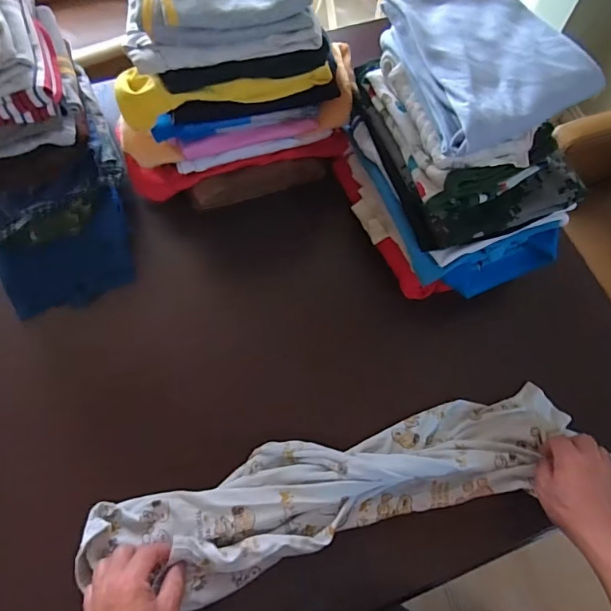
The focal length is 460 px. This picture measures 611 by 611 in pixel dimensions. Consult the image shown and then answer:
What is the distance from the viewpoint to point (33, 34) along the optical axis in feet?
2.04

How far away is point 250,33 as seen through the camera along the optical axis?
0.54 m

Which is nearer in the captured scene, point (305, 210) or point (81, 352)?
point (81, 352)

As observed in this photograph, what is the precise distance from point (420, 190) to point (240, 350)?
544 millimetres

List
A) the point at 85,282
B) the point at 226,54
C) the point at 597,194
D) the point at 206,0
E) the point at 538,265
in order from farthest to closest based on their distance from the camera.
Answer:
the point at 597,194, the point at 85,282, the point at 538,265, the point at 226,54, the point at 206,0

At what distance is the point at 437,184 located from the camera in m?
0.54

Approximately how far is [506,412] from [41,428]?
703 millimetres

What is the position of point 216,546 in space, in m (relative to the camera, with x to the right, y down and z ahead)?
(-0.108, 0.295, 0.576)

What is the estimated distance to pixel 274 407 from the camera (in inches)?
37.66

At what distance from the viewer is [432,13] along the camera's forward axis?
0.51 m

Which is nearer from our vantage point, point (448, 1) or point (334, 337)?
point (448, 1)

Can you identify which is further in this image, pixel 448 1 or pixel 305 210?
pixel 305 210

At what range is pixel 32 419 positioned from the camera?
2.381ft

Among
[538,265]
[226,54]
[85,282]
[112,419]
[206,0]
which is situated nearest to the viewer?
[206,0]

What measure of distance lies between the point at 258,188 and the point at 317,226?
0.21 m

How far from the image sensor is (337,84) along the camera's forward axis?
662 millimetres

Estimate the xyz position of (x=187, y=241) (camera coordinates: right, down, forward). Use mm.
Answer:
(-233, -129, 910)

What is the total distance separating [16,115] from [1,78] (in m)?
0.04

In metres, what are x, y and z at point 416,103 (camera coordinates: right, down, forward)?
(0.129, -0.234, 0.515)

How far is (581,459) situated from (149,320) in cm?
73.1

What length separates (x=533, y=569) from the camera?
1.26 m

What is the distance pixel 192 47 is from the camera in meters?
0.53

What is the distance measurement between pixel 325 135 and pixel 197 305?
43.1cm
